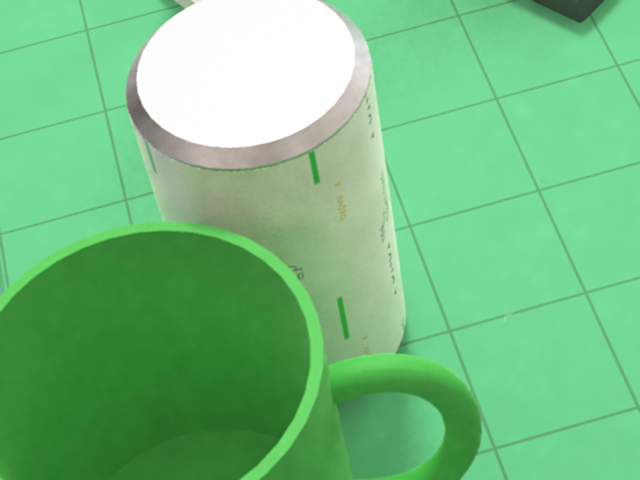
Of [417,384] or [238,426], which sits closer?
[417,384]

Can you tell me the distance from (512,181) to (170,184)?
0.530 feet

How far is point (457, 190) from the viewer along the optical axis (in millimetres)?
536

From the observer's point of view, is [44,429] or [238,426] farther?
[238,426]

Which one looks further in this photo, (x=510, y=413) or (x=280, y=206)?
(x=510, y=413)

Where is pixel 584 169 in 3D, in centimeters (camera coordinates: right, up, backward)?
(9.0, 2.4, -53.5)

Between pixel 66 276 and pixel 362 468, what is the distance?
117 mm

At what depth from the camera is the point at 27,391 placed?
420mm

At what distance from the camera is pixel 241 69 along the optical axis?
41.2 cm

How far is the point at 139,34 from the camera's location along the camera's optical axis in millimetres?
604

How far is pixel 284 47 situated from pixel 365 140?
33 millimetres

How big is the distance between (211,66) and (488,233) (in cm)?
14.5

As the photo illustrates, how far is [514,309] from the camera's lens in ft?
1.649

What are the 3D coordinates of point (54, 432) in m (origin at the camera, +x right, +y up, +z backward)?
(-0.075, -0.054, -0.440)

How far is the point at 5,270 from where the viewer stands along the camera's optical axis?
1.768 feet

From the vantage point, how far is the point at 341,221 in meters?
0.425

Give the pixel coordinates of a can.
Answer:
(278, 151)

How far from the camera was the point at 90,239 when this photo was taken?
0.408 metres
